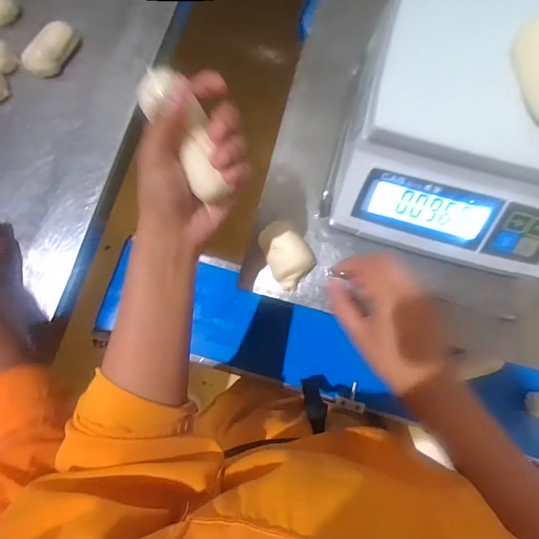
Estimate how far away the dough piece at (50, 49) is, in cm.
52.9
